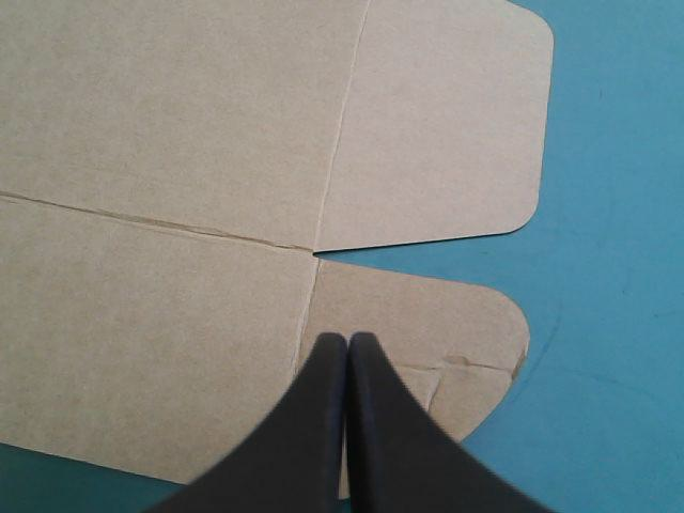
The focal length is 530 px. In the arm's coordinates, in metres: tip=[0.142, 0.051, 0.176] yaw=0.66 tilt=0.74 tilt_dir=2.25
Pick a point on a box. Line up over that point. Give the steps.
Box: pixel (161, 161)
Going straight down, the gripper lands at: (343, 400)
Gap right in the image ≈ -0.089 m
Gap up in the image ≈ 0.107 m
Image right, in the arm's axes = (cos(yaw), sin(yaw)) = (cos(0.66), sin(0.66)) = (0.790, 0.613)
Image up, in the arm's axes = (-sin(yaw), cos(yaw)) = (-0.613, 0.790)
Move = gap right × image right + gap up × image up = -0.089 × (0.790, 0.613) + 0.107 × (-0.613, 0.790) = (-0.136, 0.030) m
New position = tip + move = (0.142, 0.051) + (-0.136, 0.030) = (0.006, 0.081) m
Length of the move = √((-0.136)² + 0.030²) = 0.139 m
Lined up to begin with (within 0.02 m)? 0.139 ≥ 0.02, so no
